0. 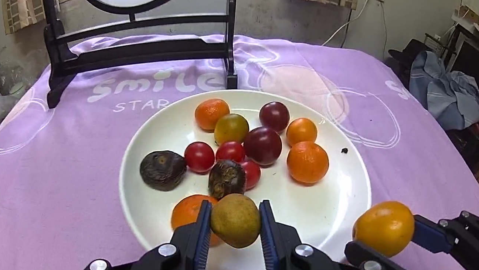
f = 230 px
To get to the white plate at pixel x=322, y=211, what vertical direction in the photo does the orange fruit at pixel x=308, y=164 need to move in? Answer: Down
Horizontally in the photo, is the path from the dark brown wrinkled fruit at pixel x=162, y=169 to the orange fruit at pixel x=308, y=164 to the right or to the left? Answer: Right
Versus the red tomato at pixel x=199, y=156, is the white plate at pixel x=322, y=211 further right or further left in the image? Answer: Right
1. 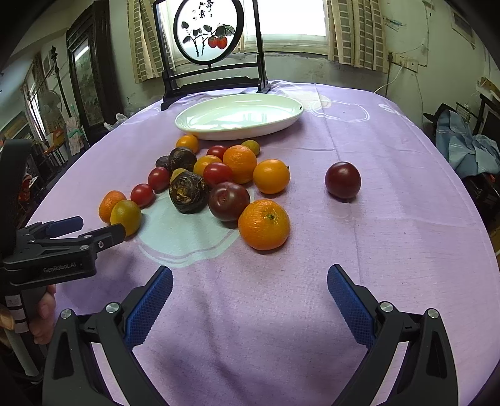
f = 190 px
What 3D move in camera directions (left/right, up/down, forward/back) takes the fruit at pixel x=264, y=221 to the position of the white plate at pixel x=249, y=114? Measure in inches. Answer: Left 0.6 inches, up 8.6 inches, forward 9.0 inches
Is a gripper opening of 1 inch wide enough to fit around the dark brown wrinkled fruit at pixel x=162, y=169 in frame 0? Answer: No
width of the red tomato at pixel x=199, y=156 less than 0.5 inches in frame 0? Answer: No
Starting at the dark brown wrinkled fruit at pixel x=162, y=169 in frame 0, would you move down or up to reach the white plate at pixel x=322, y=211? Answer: Down
